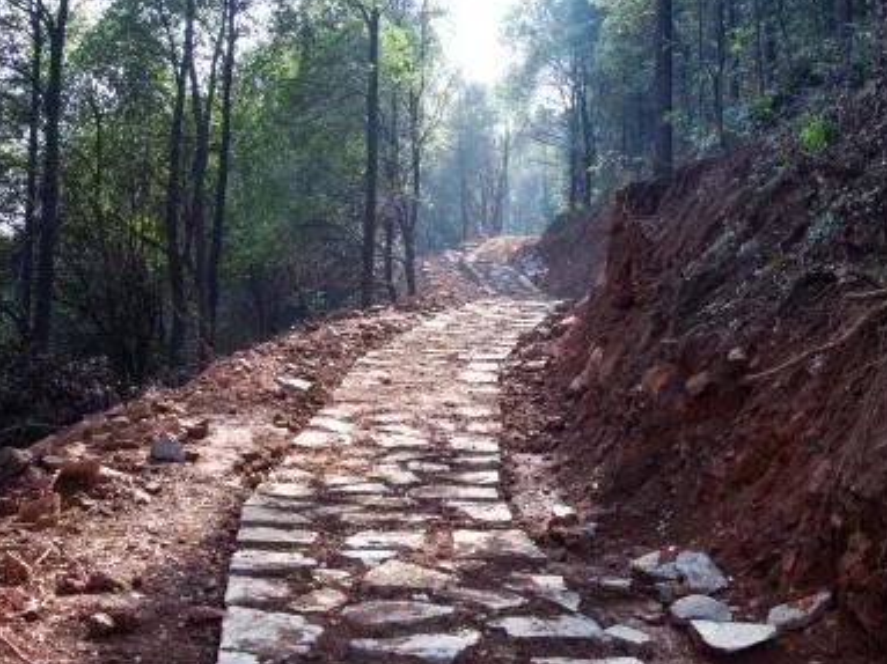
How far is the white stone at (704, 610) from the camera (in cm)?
408.6
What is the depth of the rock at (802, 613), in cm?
375.2
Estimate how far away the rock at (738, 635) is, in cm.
374.4
